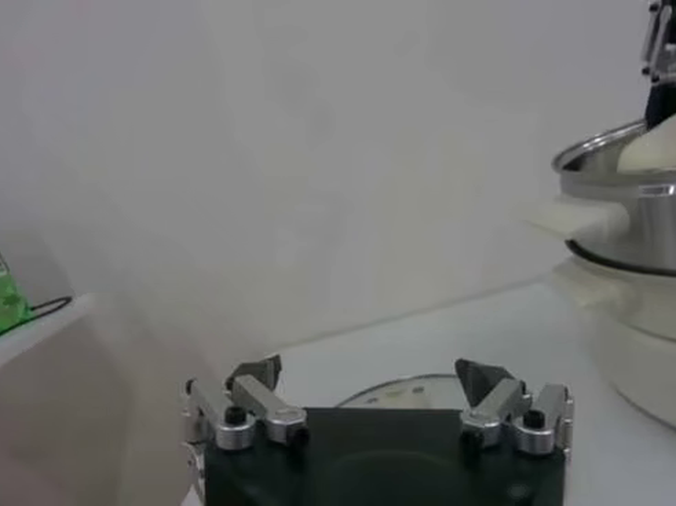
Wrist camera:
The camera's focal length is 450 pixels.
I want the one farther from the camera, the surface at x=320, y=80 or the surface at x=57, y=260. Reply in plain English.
Given the surface at x=320, y=80 and the surface at x=57, y=260, the farther one from the lens is the surface at x=57, y=260.

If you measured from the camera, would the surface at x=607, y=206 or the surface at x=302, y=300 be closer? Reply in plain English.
Checking the surface at x=607, y=206 against the surface at x=302, y=300, the one with less depth is the surface at x=607, y=206.

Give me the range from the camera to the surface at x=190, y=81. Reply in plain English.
The surface at x=190, y=81 has a depth from the camera of 67.6cm.

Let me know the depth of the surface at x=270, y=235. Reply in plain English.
Relative to the camera, the surface at x=270, y=235 sits at a depth of 73.0cm.

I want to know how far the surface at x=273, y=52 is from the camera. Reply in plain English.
From where the picture was taken, the surface at x=273, y=52 is about 64.6cm away.

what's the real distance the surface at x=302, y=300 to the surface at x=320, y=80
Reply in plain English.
The surface at x=320, y=80 lies at a distance from the surface at x=302, y=300 of about 34.4cm.

